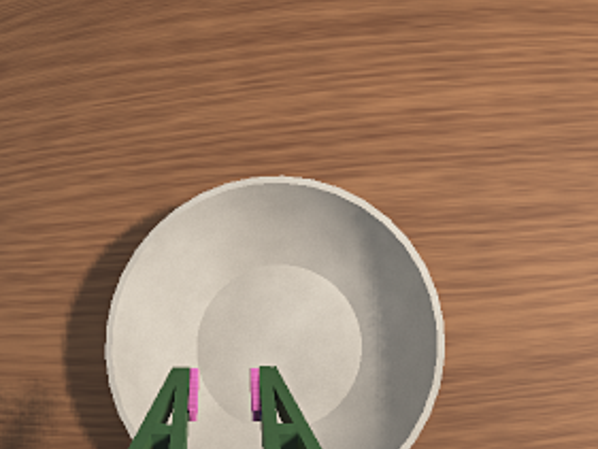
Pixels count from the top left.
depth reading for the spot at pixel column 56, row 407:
26 centimetres
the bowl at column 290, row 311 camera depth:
26 centimetres
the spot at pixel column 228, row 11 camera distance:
31 centimetres
